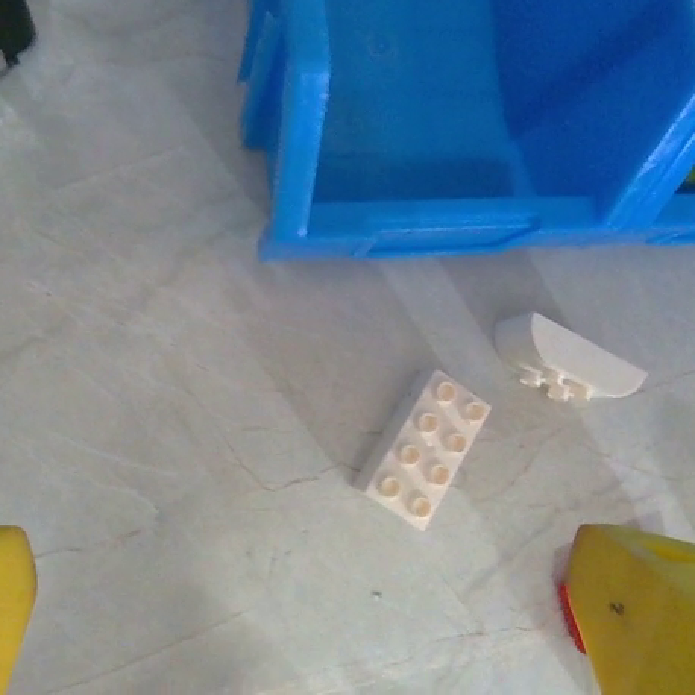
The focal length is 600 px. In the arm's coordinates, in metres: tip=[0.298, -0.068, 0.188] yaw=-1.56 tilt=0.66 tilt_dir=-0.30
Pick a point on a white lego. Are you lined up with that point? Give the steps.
White lego: pixel (410, 471)
Where the gripper would land if lowered straight down: (205, 481)
Gap right in the picture ≈ 0.085 m
Gap up in the picture ≈ 0.003 m
Picture right, in the arm's axes = (cos(yaw), sin(yaw)) = (cos(-1.56), sin(-1.56)) = (0.011, -1.000)
Picture up, in the arm's axes = (-sin(yaw), cos(yaw)) = (1.000, 0.011)
Move = gap right × picture right + gap up × picture up = 0.085 × (0.011, -1.000) + 0.003 × (1.000, 0.011) = (0.004, -0.085) m
New position = tip + move = (0.298, -0.068) + (0.004, -0.085) = (0.302, -0.153) m
Length of the move = √(0.004² + (-0.085)²) = 0.085 m
Lined up (within 0.02 m)? 0.085 ≥ 0.02, so no
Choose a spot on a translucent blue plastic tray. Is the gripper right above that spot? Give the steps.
Translucent blue plastic tray: pixel (436, 110)
Where the gripper would land if lowered straight down: (205, 481)
Gap right in the picture ≈ 0.111 m
Gap up in the picture ≈ 0.179 m
Picture right, in the arm's axes = (cos(yaw), sin(yaw)) = (cos(-1.56), sin(-1.56)) = (0.011, -1.000)
Picture up, in the arm's axes = (-sin(yaw), cos(yaw)) = (1.000, 0.011)
Move = gap right × picture right + gap up × picture up = 0.111 × (0.011, -1.000) + 0.179 × (1.000, 0.011) = (0.180, -0.109) m
New position = tip + move = (0.298, -0.068) + (0.180, -0.109) = (0.478, -0.177) m
Length of the move = √(0.180² + (-0.109)²) = 0.210 m
Lined up (within 0.02 m)? 0.210 ≥ 0.02, so no
